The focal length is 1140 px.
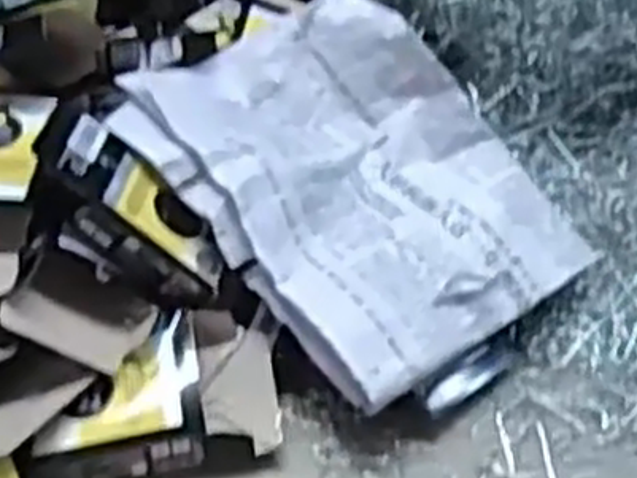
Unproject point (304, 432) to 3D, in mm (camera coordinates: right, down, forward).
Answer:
(-6, 82, 489)

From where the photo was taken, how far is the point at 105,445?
18.41 inches

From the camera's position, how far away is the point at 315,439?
1.593 ft

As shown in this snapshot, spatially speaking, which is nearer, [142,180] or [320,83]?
[142,180]

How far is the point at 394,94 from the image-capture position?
54.6cm

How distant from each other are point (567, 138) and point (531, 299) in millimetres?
138

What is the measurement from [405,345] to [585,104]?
8.07 inches

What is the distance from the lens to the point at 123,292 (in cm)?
48.1

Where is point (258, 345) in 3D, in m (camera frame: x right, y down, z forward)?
(-0.026, 0.046, 0.494)

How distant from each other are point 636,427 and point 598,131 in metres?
0.184

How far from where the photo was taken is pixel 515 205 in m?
0.526

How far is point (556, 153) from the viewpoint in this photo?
0.597m

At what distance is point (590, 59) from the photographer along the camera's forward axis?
590mm

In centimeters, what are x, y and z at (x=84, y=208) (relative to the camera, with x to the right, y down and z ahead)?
(-9.7, -1.3, 47.8)

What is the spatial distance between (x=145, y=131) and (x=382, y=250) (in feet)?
0.388

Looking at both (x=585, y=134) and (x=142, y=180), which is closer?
(x=142, y=180)

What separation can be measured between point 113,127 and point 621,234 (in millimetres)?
244

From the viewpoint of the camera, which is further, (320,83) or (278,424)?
(320,83)

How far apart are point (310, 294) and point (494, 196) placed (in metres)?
0.108

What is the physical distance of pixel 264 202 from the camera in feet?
1.616

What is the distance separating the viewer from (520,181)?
1.763 ft
